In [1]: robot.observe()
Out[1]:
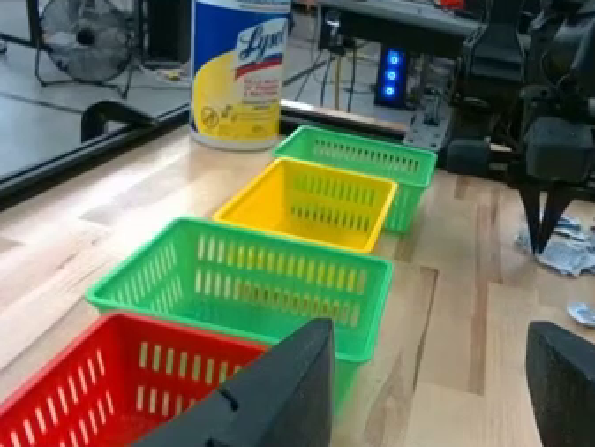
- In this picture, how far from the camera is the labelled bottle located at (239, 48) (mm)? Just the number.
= 644
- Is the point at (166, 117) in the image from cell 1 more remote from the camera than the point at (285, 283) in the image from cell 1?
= Yep
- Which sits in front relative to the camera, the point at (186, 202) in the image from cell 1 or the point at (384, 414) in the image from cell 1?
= point at (384, 414) in the image from cell 1
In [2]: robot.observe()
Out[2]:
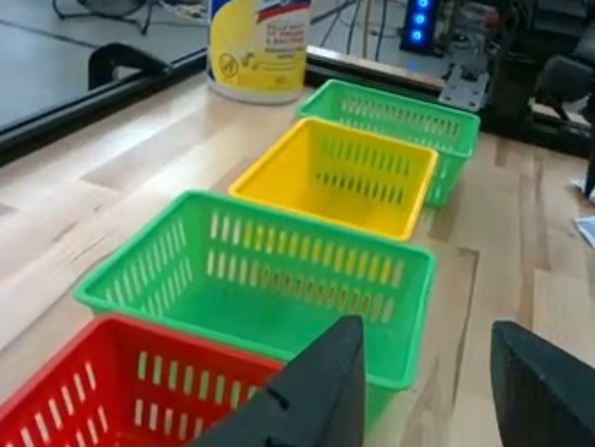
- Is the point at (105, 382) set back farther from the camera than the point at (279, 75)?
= Nope
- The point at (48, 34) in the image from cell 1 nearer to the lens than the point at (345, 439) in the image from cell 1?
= Nope
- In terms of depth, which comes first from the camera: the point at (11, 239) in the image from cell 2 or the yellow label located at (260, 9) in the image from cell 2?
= point at (11, 239) in the image from cell 2
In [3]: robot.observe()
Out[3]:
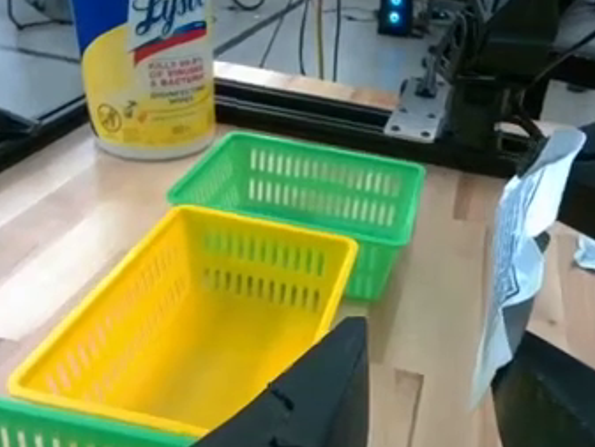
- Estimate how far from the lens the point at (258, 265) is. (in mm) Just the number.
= 355
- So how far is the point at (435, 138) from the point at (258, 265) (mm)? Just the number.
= 271
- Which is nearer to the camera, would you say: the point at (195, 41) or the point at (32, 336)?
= point at (32, 336)
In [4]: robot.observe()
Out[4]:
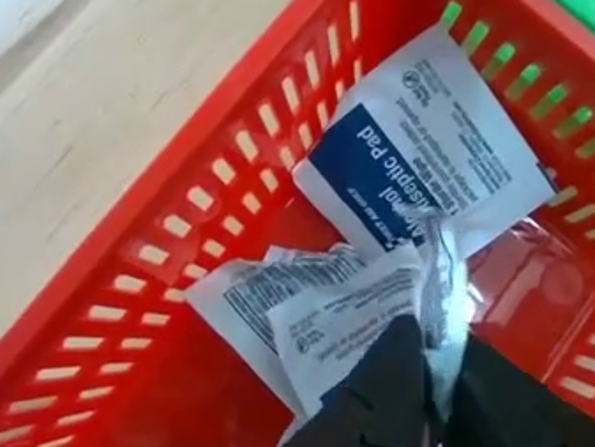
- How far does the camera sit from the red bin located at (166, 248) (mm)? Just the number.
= 119
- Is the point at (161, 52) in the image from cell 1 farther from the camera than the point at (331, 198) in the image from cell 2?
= Yep
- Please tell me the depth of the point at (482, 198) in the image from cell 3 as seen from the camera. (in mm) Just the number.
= 497
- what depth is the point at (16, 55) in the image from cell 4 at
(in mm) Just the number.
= 164
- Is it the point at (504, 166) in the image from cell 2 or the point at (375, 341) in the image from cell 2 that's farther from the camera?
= point at (504, 166) in the image from cell 2
